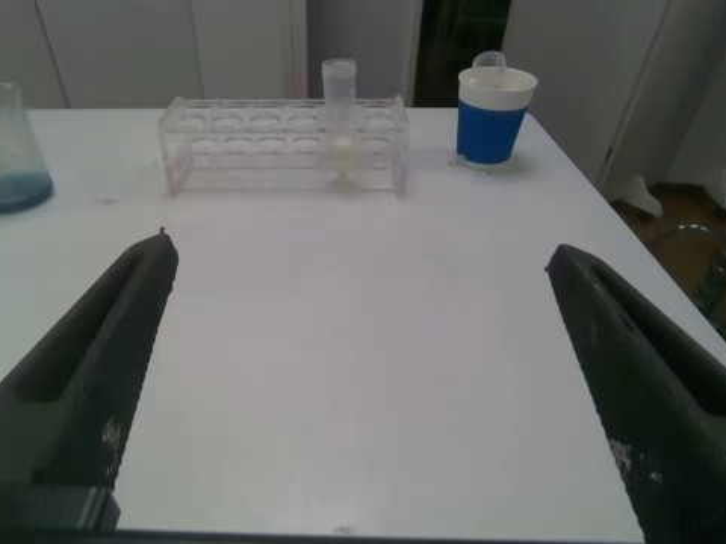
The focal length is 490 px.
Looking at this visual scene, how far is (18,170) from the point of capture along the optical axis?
1.425 ft

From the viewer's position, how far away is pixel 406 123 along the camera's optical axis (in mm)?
479

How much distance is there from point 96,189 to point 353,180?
0.268 metres

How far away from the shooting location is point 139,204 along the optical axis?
0.468 metres

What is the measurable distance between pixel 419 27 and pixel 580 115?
2.272ft

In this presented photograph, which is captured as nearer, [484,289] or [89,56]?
[484,289]

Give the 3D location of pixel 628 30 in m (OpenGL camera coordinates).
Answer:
(0.735, 0.672, -1.431)

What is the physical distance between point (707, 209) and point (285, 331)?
6.567 ft

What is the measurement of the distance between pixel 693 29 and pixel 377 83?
3.205 ft

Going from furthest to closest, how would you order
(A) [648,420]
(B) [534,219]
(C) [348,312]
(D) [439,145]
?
(D) [439,145], (B) [534,219], (C) [348,312], (A) [648,420]

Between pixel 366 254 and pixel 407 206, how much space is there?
89 millimetres

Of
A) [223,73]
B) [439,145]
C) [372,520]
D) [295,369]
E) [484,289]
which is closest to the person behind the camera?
[372,520]

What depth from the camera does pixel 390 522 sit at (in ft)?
0.809

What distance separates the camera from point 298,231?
17.29 inches

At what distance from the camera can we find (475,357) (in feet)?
1.095

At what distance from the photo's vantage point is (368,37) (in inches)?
47.71

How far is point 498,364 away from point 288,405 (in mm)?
140

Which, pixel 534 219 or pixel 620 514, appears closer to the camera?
pixel 620 514

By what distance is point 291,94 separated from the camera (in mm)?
1122

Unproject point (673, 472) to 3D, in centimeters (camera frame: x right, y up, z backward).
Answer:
(4.8, -3.1, -7.9)

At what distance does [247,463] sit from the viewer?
266mm

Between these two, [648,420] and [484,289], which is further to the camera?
[484,289]

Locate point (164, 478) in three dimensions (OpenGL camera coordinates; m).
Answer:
(-0.108, -0.112, -0.256)
